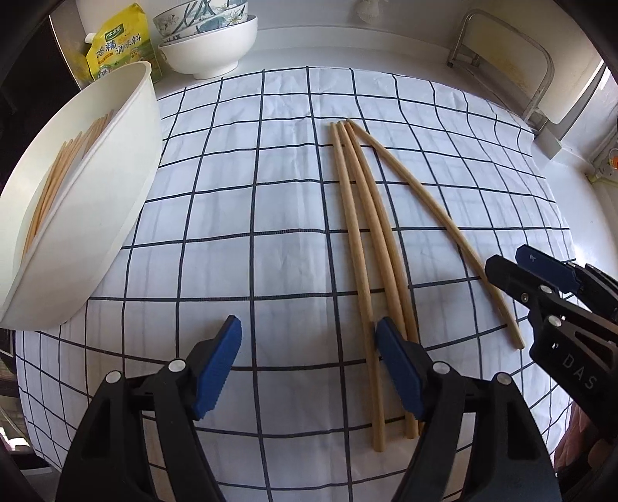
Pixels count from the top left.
> I'm checking: point x=172, y=120 further than 30cm from the camera? Write 1 for yes and 0 for no.
0
> Find out if point x=299, y=167 is farther than 40cm from the camera
Write 1 for yes and 0 for no.
0
> Check which of point x=449, y=389 and point x=461, y=239 is farther from the camera. Answer in a sentence.
That would be point x=461, y=239.
> In this picture, how far from the camera is point x=321, y=343? Tell me briefly.
12.0cm or so.
> What distance is there between point x=461, y=239 and point x=172, y=120? Tell me briefly.
Roughly 28.8cm in a straight line.
> What depth does the camera see point x=325, y=326 at? Answer in a sentence.
I'd say 12.3cm.
